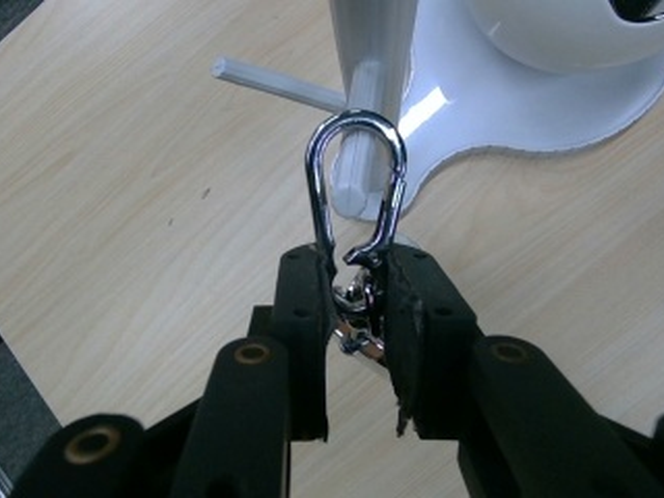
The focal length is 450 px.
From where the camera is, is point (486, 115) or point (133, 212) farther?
point (133, 212)

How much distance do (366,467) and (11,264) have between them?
301 mm

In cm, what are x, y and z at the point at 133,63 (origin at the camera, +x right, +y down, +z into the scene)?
(-15.0, -14.1, 33.5)

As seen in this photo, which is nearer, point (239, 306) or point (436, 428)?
point (436, 428)

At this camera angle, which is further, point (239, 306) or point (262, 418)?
point (239, 306)

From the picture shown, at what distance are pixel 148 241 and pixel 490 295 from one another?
241mm

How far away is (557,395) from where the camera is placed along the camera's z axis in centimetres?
6.3

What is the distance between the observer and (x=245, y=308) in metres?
0.312

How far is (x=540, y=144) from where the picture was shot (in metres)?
0.288

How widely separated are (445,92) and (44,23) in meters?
0.313

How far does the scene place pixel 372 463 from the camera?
297mm

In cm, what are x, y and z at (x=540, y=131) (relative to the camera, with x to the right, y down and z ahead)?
(13.2, -7.4, 28.8)

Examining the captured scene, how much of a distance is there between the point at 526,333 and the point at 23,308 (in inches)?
14.29

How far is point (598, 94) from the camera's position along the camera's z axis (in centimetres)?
28.6

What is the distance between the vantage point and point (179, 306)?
0.318m

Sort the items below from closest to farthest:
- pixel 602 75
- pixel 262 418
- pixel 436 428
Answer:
1. pixel 262 418
2. pixel 436 428
3. pixel 602 75

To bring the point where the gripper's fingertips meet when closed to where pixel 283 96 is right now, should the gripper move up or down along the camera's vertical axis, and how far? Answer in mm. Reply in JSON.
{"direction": "up", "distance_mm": 62}

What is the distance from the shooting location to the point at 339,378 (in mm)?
303

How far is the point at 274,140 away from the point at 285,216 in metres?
0.056

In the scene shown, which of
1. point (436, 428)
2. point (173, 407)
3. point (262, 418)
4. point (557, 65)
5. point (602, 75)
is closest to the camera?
point (262, 418)

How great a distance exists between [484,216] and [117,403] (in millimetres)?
288

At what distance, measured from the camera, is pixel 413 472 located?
0.295m

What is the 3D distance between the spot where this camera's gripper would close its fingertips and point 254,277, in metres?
0.209

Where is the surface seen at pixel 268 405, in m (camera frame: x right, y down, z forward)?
(-0.009, 0.021, 0.060)

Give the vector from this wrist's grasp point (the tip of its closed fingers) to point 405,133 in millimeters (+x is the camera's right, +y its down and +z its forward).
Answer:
(42, -83, 184)

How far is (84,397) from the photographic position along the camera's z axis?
322 millimetres

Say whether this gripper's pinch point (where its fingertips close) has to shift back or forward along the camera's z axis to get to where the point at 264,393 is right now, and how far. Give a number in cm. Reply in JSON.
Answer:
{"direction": "back", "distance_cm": 5.1}
